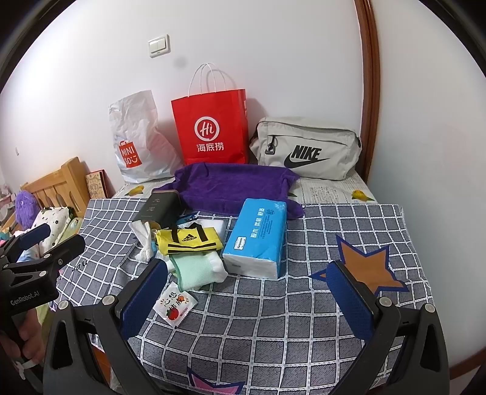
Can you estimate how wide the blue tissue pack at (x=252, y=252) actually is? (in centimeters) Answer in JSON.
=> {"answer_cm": 9.0}
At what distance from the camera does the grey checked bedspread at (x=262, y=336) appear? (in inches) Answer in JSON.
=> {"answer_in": 8.1}
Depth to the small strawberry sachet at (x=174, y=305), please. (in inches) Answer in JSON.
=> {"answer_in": 10.3}
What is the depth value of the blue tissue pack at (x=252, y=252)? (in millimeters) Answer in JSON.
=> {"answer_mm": 283}
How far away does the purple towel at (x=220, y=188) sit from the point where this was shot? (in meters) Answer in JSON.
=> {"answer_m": 0.540}
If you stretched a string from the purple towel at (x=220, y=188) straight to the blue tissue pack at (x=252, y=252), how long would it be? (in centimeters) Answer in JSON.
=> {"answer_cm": 29.8}
